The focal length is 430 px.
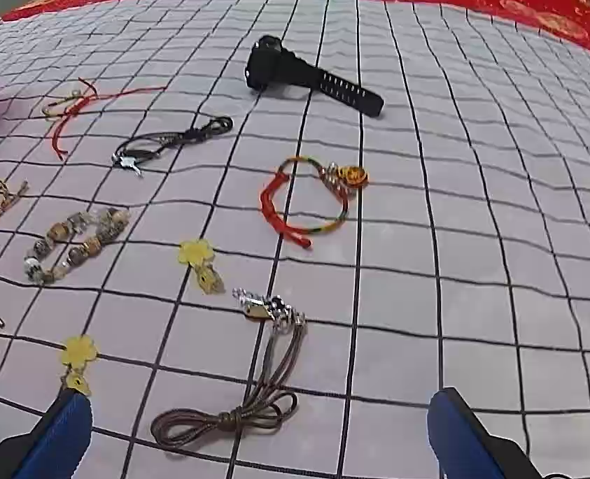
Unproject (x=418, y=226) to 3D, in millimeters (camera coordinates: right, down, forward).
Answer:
(79, -9, 268)

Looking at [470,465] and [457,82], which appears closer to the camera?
[470,465]

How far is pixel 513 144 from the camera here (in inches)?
13.63

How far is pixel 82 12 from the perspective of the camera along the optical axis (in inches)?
25.22

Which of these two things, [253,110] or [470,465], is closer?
[470,465]

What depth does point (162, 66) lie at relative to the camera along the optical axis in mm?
433

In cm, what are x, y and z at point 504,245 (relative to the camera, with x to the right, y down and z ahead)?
(13.8, 0.1, 26.0)

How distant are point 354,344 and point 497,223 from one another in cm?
14.2

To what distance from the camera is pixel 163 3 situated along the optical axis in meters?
0.617

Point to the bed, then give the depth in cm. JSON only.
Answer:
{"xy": [503, 298], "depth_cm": 23.2}

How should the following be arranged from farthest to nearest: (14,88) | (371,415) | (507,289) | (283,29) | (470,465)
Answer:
(283,29)
(14,88)
(507,289)
(371,415)
(470,465)

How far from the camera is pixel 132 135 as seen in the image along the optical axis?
340mm

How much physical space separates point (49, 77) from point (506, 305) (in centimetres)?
51.5

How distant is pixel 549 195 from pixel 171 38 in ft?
1.522

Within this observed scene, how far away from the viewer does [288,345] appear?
0.686 feet

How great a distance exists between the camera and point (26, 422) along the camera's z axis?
0.171 metres

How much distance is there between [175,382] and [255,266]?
0.081 meters

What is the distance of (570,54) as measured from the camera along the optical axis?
1.896 ft
